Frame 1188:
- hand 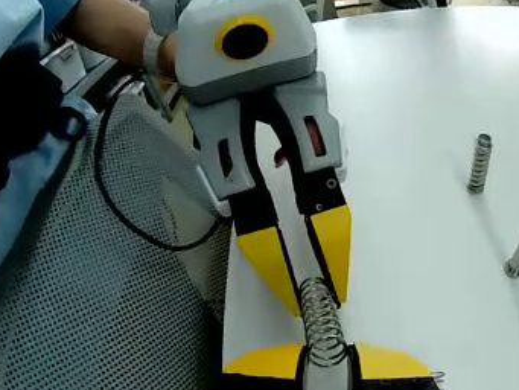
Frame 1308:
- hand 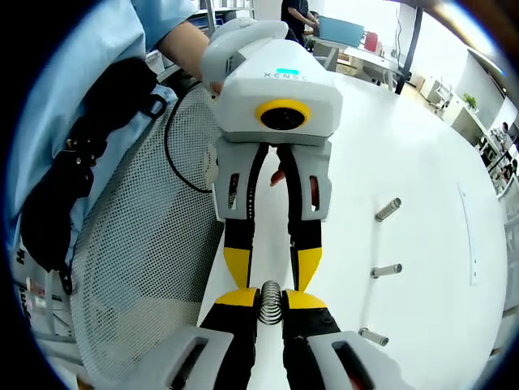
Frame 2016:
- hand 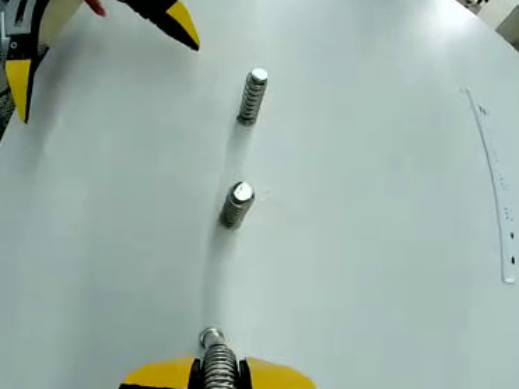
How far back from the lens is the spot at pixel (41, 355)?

About 0.152 m.

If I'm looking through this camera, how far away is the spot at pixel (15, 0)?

About 0.130 m.

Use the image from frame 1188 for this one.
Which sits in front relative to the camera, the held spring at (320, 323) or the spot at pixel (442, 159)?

The held spring at (320, 323).

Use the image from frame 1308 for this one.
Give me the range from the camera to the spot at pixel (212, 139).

About 0.248 m.

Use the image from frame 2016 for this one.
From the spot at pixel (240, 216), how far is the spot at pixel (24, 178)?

About 0.186 m.

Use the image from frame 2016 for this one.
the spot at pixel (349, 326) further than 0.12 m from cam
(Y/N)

Y.

